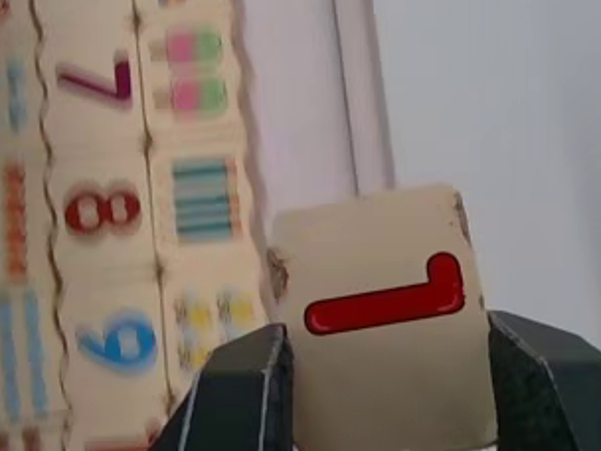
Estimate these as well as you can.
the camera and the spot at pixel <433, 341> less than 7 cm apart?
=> no
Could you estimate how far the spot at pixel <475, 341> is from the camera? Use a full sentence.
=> Seen from the camera, the spot at pixel <475, 341> lies at a depth of 9.7 cm.
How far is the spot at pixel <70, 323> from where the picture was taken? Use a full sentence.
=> The spot at pixel <70, 323> appears at a camera distance of 20.9 cm.
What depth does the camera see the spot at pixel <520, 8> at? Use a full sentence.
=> Along the camera's viewing axis, the spot at pixel <520, 8> is 22.4 cm out.
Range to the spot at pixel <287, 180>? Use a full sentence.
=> The depth of the spot at pixel <287, 180> is 21.6 cm.
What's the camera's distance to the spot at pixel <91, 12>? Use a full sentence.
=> The camera is separated from the spot at pixel <91, 12> by 22.5 cm.
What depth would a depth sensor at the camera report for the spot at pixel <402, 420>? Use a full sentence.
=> The distance from the camera to the spot at pixel <402, 420> is 9.8 cm.
